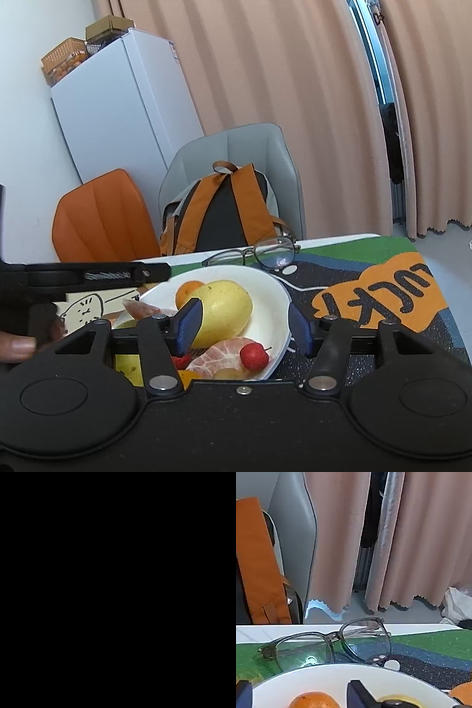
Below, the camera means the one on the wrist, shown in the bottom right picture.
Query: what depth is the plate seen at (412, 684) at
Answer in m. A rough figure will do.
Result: 0.25 m
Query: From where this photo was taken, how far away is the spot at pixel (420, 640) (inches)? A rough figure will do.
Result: 15 in
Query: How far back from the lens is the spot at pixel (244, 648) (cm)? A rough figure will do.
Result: 30 cm
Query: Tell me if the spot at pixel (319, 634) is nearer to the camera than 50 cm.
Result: Yes
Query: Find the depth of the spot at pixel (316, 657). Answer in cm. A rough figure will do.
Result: 30 cm
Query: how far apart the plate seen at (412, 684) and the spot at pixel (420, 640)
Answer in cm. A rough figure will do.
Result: 13 cm
